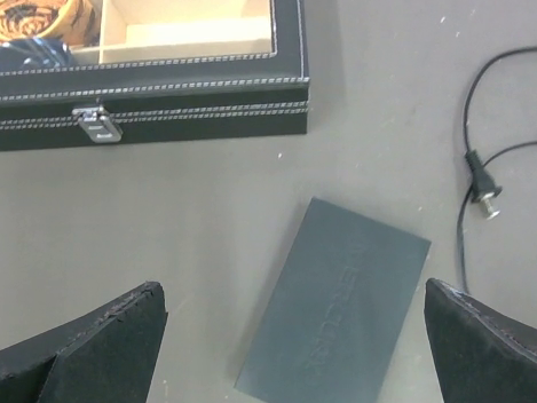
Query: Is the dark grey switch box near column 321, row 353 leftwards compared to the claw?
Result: No.
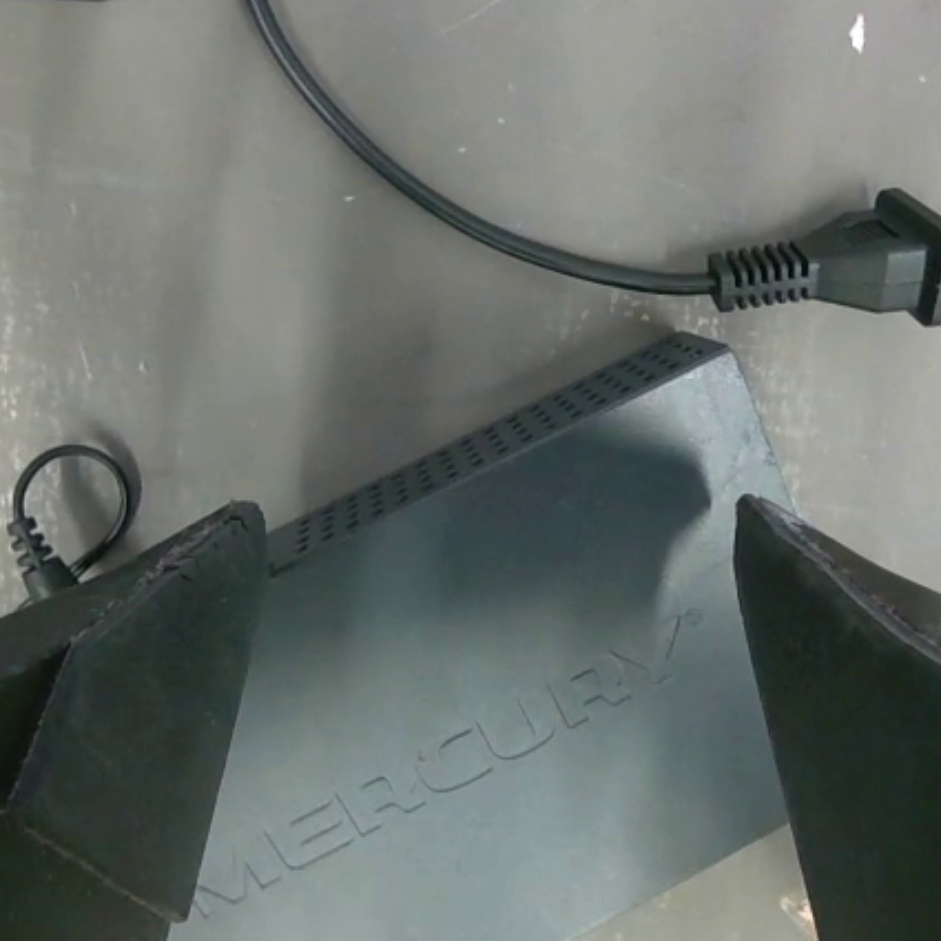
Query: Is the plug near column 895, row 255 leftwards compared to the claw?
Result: No.
